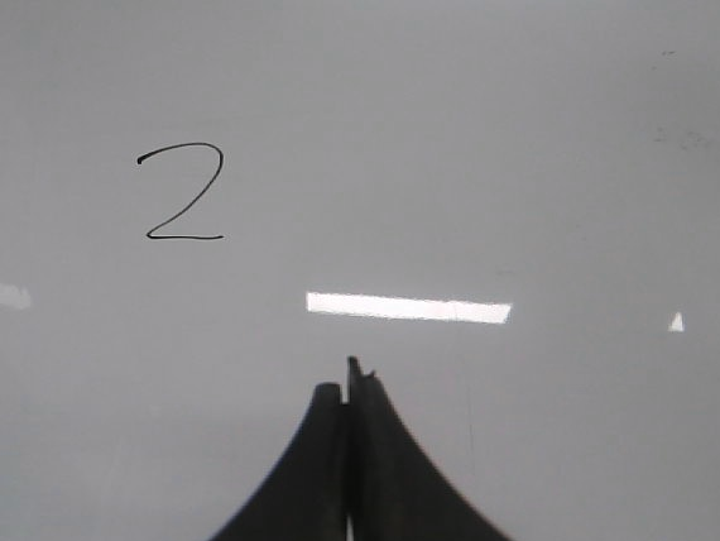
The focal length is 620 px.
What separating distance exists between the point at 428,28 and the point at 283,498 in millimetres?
375

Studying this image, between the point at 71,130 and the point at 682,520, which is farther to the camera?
the point at 71,130

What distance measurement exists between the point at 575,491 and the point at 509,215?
0.532 ft

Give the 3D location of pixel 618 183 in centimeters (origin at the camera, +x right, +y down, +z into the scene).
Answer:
(15.7, -5.3, 38.5)

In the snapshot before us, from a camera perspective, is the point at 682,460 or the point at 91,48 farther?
the point at 91,48

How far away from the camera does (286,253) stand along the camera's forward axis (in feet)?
1.247

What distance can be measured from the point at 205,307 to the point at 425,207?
148 millimetres

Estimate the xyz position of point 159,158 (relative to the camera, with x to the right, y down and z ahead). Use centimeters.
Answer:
(-12.7, -7.1, 38.9)

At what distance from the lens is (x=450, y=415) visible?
36.7cm

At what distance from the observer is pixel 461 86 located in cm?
39.5

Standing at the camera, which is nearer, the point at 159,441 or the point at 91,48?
the point at 159,441

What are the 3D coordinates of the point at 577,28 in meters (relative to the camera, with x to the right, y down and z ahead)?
(0.138, -0.153, 0.399)

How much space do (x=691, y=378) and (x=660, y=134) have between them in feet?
0.482

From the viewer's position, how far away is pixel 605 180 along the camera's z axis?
0.386 metres

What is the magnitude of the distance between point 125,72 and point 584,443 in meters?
0.361

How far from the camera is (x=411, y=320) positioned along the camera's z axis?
37.4 cm

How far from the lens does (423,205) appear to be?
0.384m

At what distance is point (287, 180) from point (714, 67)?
27.4 centimetres

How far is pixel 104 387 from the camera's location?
369 millimetres

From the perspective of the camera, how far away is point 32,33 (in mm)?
401

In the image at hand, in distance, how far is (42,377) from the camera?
1.214 feet
